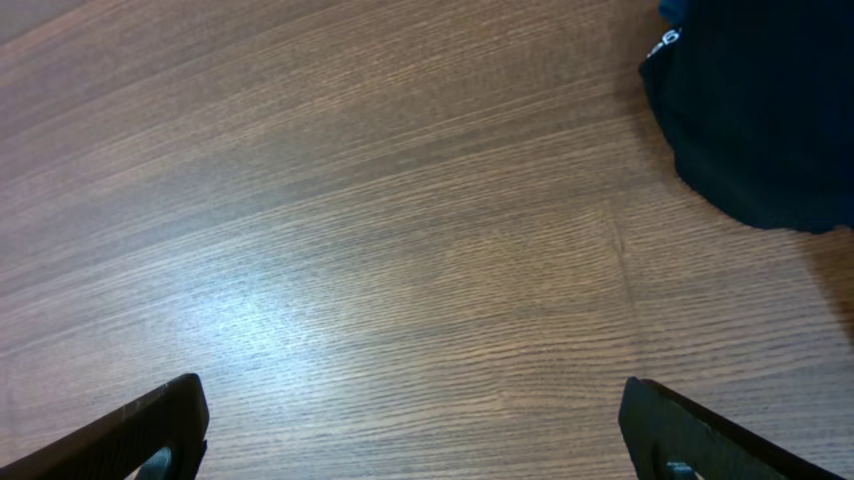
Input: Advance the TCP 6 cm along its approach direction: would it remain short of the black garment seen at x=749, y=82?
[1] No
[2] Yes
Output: [2]
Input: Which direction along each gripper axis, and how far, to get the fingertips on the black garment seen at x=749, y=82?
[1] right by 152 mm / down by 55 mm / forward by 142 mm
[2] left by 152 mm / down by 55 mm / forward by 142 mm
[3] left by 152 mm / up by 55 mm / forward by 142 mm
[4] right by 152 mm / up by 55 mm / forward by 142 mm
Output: [4]
